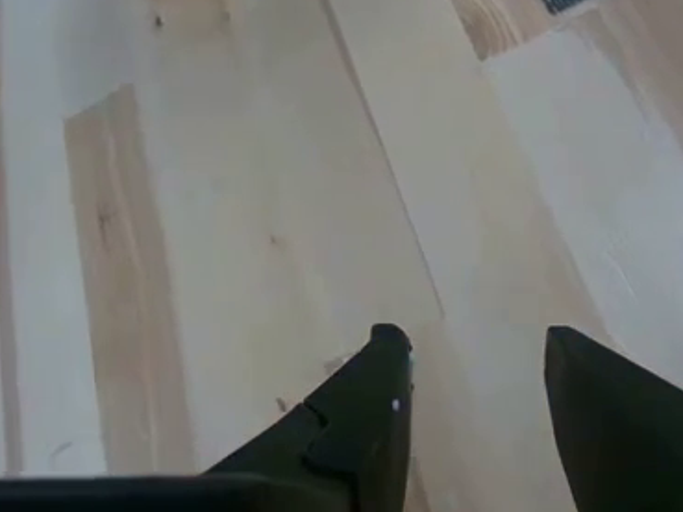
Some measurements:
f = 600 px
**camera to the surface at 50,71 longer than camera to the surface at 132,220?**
yes

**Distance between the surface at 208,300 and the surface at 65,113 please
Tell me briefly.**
125 mm or so.

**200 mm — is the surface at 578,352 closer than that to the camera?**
yes

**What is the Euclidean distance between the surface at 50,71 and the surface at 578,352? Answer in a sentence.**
They're about 289 mm apart.

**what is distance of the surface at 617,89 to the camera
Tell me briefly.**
Roughly 183 mm from the viewpoint.

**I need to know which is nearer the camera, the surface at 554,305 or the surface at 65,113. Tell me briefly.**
Should be the surface at 554,305.

